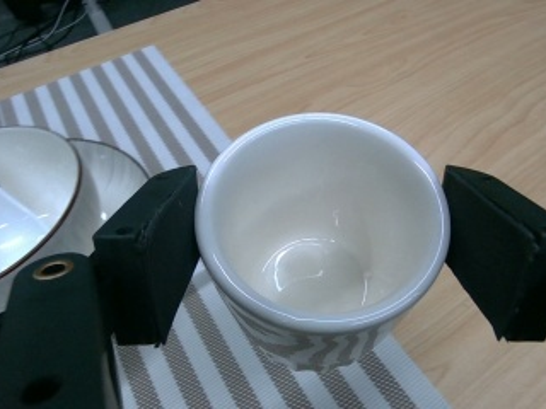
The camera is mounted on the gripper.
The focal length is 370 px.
How much depth separates the spot at pixel <284, 176> from the spot at pixel <58, 241>? Estimated 6.9 centimetres.
What is the true 3D distance from the spot at pixel <316, 319> to the spot at pixel <446, 196>? Somewhere around 5.1 centimetres.
please estimate depth for the spot at pixel <316, 319> Depth: 8.0 centimetres.
Let me know the depth of the spot at pixel <446, 196>. Close to 9.9 centimetres.
What's the distance from my viewpoint to the spot at pixel <391, 213>? It's about 11.7 centimetres away.
How far is the spot at pixel <188, 225> from the spot at pixel <391, 213>? Close to 6.3 centimetres.
